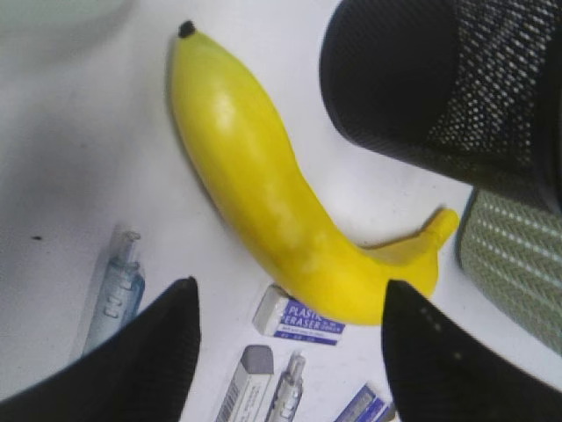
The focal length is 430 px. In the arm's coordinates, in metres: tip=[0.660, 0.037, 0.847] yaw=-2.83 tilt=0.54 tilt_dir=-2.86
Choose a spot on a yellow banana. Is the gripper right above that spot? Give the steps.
Yellow banana: pixel (264, 202)
Where the gripper would land: (199, 217)
Offset right in the image: about 0.014 m
Offset up in the image: about 0.014 m
Image right, in the arm's axes = (cos(yaw), sin(yaw)) = (cos(-2.83), sin(-2.83)) = (-0.952, -0.307)
Image up, in the arm's axes = (-sin(yaw), cos(yaw)) = (0.307, -0.952)
Move = offset right * image right + offset up * image up = 0.014 * (-0.952, -0.307) + 0.014 * (0.307, -0.952) = (-0.009, -0.018) m
Target = tip + move = (0.660, 0.037) + (-0.009, -0.018) = (0.651, 0.019) m
Distance to move = sqrt((-0.009)^2 + (-0.018)^2) = 0.02012 m
Lined up (within 0.02 m)? 0.02012 >= 0.02, so no
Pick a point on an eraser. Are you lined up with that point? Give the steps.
Eraser: pixel (299, 319)
Where the gripper would land: (199, 217)
Offset right in the image: about 0.043 m
Offset up in the image: about -0.060 m
Image right, in the arm's axes = (cos(yaw), sin(yaw)) = (cos(-2.83), sin(-2.83)) = (-0.952, -0.307)
Image up, in the arm's axes = (-sin(yaw), cos(yaw)) = (0.307, -0.952)
Move = offset right * image right + offset up * image up = 0.043 * (-0.952, -0.307) + (-0.060) * (0.307, -0.952) = (-0.059, 0.044) m
Target = tip + move = (0.660, 0.037) + (-0.059, 0.044) = (0.601, 0.081) m
Distance to move = sqrt((-0.059)^2 + 0.044^2) = 0.074 m
Lined up (within 0.02 m)? 0.074 >= 0.02, so no
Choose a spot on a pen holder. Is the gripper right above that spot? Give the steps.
Pen holder: pixel (439, 79)
Where the gripper would land: (199, 217)
Offset right in the image: about 0.053 m
Offset up in the image: about 0.059 m
Image right, in the arm's axes = (cos(yaw), sin(yaw)) = (cos(-2.83), sin(-2.83)) = (-0.952, -0.307)
Image up, in the arm's axes = (-sin(yaw), cos(yaw)) = (0.307, -0.952)
Move = offset right * image right + offset up * image up = 0.053 * (-0.952, -0.307) + 0.059 * (0.307, -0.952) = (-0.032, -0.072) m
Target = tip + move = (0.660, 0.037) + (-0.032, -0.072) = (0.628, -0.035) m
Distance to move = sqrt((-0.032)^2 + (-0.072)^2) = 0.079 m
Lined up (within 0.02 m)? 0.079 >= 0.02, so no
